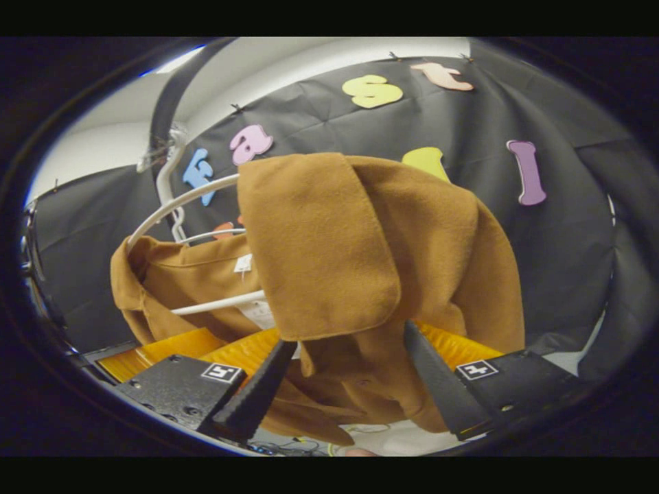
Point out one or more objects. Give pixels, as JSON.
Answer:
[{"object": "hanger", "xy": [180, 203]}, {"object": "jacket", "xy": [373, 260]}]

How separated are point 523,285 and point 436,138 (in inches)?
28.59

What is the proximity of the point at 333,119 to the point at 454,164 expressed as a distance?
19.83 inches

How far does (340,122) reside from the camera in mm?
773

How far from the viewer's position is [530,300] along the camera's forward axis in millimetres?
641

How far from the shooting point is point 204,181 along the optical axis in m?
1.280

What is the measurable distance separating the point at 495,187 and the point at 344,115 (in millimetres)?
636

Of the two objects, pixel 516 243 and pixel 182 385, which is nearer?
pixel 182 385

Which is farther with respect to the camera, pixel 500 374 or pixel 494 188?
pixel 494 188

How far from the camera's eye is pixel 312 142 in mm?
855

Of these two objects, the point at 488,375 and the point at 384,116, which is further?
the point at 384,116

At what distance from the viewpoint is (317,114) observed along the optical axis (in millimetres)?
806

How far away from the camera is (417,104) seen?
628 mm

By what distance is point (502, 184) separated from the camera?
1.936 ft

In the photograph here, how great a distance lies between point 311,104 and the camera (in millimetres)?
801

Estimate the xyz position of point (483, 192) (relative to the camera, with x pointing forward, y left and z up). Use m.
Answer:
(0.631, -0.525, 0.231)

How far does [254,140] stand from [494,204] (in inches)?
44.42

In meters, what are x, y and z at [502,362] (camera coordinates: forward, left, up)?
(0.064, -0.076, -0.055)
